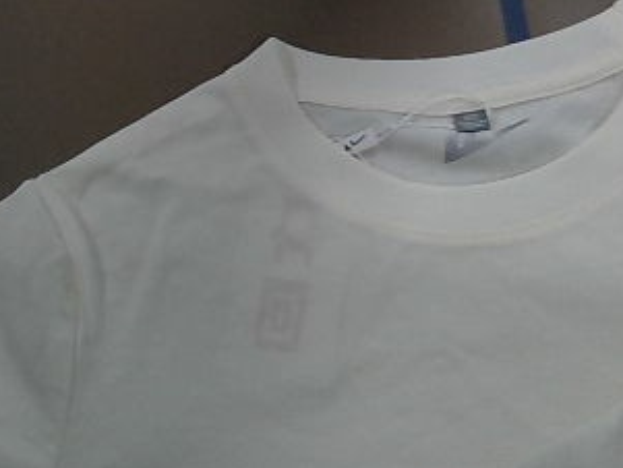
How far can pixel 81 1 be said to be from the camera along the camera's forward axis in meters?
0.460

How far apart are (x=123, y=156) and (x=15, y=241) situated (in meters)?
0.061

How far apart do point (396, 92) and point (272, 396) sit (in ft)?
0.470

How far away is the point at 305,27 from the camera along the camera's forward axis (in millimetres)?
443

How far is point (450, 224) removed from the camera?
41.1cm

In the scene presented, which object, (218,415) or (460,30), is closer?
(218,415)

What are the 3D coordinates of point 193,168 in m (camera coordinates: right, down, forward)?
(-0.053, -0.029, 0.429)

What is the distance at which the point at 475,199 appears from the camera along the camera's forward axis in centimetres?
41.2

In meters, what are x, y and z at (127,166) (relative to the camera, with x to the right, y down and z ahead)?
(-0.084, -0.031, 0.433)

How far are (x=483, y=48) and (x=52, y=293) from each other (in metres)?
0.221

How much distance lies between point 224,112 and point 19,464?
17.4 centimetres

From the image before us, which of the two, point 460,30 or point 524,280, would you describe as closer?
point 524,280

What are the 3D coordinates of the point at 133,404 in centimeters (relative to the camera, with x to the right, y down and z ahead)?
(-7.4, 7.0, 40.3)

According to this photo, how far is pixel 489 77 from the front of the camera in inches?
16.76

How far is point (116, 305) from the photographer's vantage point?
0.416m

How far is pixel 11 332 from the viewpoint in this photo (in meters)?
0.417

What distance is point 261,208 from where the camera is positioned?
16.57 inches

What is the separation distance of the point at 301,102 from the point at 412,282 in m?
0.095

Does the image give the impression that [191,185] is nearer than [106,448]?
No

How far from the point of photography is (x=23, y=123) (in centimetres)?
44.5

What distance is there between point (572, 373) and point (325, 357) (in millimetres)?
96
